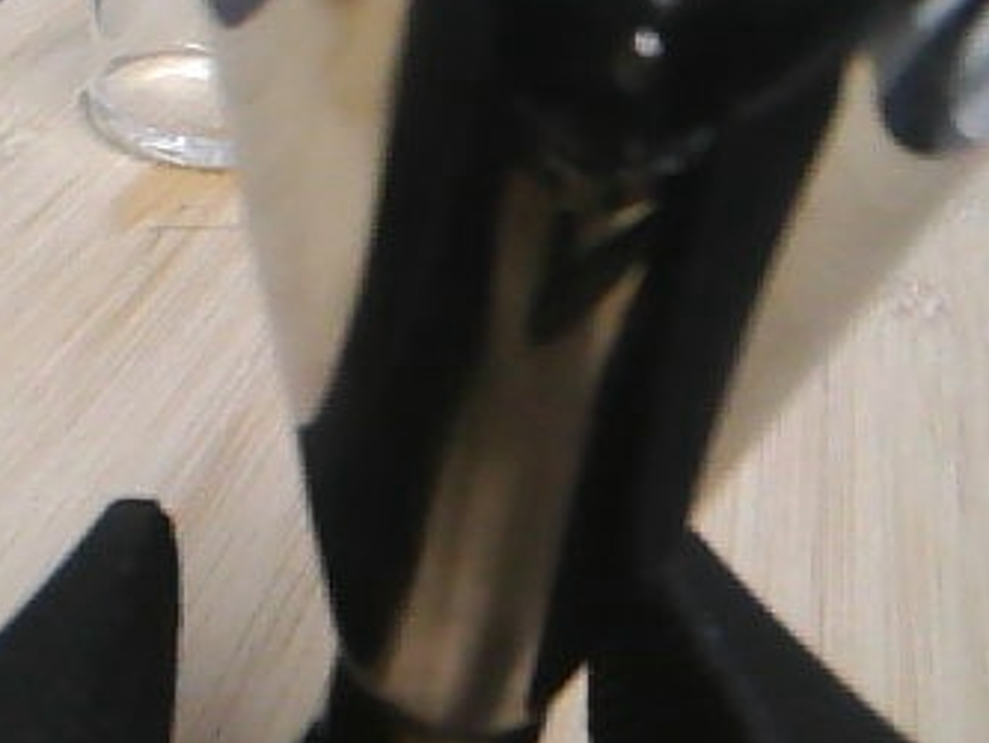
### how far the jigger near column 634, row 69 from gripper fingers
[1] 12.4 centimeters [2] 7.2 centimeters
2

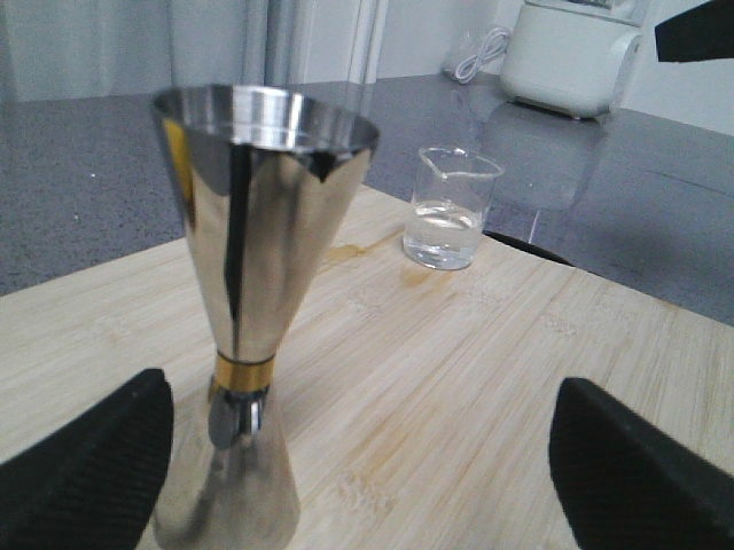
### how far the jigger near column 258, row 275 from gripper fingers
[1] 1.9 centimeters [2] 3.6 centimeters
2

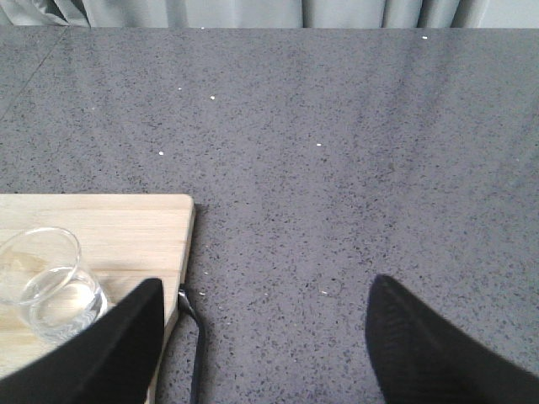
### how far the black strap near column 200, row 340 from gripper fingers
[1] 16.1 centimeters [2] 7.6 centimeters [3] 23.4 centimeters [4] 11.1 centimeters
1

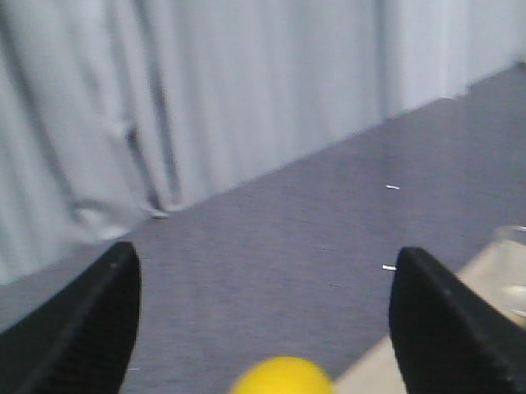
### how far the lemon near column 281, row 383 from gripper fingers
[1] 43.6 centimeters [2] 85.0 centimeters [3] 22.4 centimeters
3

